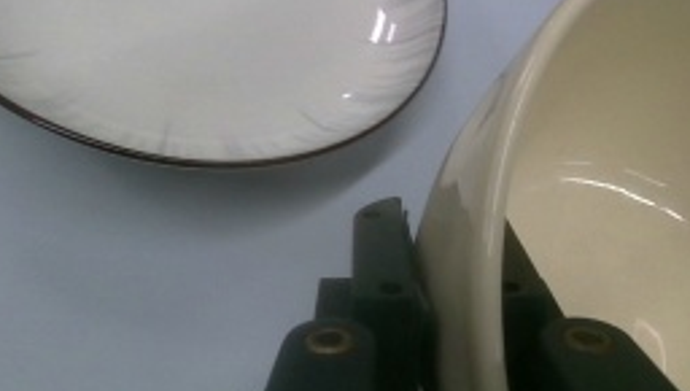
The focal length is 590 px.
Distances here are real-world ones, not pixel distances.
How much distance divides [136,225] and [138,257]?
0.010 meters

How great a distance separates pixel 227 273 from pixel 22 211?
61mm

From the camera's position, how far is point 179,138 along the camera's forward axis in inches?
7.22

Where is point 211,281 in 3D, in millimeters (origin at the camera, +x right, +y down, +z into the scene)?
(-41, 27, 180)

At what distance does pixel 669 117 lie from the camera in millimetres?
119

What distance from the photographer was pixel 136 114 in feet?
0.610

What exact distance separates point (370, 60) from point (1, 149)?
4.98 inches

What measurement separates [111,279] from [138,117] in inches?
2.00

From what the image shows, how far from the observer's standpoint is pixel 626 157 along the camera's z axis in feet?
0.419

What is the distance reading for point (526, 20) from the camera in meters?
0.282

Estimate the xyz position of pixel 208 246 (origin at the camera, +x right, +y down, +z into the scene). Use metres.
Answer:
(-0.042, 0.016, 0.185)

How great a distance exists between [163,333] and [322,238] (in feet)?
0.194

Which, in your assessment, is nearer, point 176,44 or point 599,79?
point 599,79

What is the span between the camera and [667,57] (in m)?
0.108

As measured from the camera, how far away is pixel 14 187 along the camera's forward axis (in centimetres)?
17.3

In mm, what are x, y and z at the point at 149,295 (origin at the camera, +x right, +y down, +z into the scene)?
(-57, 29, 173)

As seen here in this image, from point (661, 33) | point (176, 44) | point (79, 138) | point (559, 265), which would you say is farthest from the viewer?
point (176, 44)

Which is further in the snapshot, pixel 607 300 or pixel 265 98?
pixel 265 98

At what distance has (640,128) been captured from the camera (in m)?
0.123

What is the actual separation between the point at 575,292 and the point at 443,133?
0.120 meters

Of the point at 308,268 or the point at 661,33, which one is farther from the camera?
the point at 308,268

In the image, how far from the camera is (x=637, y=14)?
99mm

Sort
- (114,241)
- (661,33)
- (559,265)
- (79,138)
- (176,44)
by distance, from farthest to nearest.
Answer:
(176,44) → (114,241) → (79,138) → (559,265) → (661,33)
